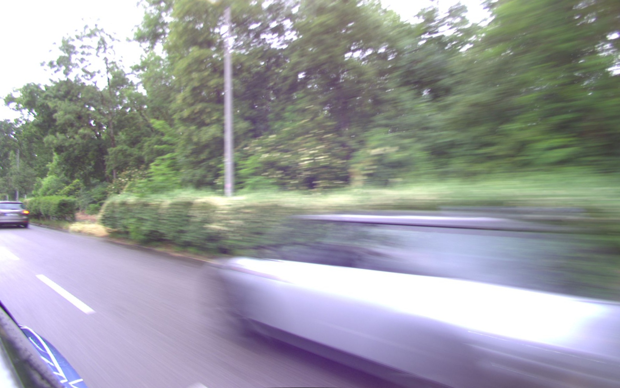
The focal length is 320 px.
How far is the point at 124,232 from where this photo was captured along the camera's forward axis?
532 inches

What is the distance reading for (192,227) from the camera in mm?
8593

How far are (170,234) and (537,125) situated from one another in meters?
11.5

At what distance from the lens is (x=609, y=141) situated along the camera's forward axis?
27.4 ft

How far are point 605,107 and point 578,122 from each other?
73 cm

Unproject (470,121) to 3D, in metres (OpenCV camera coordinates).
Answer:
(5.34, -2.25, 10.43)

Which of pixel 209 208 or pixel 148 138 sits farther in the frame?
pixel 148 138

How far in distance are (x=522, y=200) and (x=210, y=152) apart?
16846 mm

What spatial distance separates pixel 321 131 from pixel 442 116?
6161 mm

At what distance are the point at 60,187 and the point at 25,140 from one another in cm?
2398

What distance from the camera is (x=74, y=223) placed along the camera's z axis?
18.6m

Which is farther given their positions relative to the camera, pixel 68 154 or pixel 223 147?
pixel 68 154

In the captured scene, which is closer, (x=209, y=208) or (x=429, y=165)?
(x=209, y=208)

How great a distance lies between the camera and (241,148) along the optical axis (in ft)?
60.0

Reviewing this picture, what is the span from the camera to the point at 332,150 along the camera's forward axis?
14867mm

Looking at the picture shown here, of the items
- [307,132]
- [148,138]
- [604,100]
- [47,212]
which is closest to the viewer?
[604,100]

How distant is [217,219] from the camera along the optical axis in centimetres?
761

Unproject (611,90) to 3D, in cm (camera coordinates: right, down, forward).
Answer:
(740, -240, 777)

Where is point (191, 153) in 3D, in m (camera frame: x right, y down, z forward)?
(-6.84, -2.29, 19.28)

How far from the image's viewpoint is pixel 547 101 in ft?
31.1

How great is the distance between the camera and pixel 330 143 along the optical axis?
49.4ft

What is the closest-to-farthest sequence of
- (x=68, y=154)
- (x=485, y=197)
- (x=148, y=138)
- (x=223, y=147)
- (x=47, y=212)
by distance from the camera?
(x=485, y=197)
(x=223, y=147)
(x=47, y=212)
(x=148, y=138)
(x=68, y=154)

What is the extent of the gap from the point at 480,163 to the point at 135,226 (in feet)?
37.5
